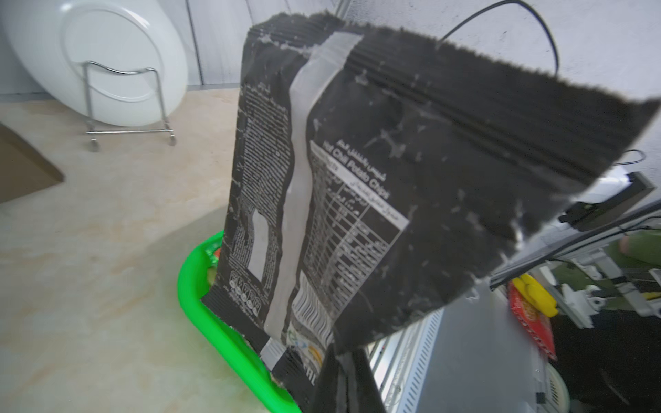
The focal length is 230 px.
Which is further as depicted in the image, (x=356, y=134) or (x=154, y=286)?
(x=154, y=286)

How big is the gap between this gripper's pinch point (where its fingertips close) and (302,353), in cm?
4.7

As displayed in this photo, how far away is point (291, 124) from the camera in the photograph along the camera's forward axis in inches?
3.47

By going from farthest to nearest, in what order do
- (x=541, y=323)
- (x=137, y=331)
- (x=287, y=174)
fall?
1. (x=541, y=323)
2. (x=137, y=331)
3. (x=287, y=174)

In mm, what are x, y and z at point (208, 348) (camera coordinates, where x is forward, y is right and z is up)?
(331, -186, -175)

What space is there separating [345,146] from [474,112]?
0.114ft

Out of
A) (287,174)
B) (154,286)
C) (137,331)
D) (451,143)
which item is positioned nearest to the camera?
(451,143)

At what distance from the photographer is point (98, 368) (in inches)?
10.64

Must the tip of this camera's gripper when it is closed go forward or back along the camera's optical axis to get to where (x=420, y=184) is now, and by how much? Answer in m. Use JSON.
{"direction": "back", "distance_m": 0.034}

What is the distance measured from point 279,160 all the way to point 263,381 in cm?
26.9

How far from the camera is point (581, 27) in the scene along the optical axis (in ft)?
1.782

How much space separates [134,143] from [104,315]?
278mm

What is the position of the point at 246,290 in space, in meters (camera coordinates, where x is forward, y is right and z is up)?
(0.160, -0.063, -0.047)

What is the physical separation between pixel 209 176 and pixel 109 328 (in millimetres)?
269

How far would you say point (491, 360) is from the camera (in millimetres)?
620

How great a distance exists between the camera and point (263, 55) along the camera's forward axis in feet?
0.307

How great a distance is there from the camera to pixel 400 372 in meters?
0.468

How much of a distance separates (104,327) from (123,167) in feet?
0.786

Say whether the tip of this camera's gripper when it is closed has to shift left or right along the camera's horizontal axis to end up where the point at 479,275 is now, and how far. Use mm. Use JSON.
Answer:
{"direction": "right", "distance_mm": 34}

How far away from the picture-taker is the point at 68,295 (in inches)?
11.27

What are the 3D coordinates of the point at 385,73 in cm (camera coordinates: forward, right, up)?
(6.6, 1.4, 3.9)

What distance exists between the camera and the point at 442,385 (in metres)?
0.503

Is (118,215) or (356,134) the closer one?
(356,134)

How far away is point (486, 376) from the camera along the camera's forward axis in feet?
1.904

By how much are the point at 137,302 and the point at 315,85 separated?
388 mm

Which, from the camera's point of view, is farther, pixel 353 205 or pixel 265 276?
pixel 265 276

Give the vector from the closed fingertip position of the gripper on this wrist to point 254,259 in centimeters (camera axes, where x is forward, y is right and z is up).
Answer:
(4.5, -5.1, 2.7)
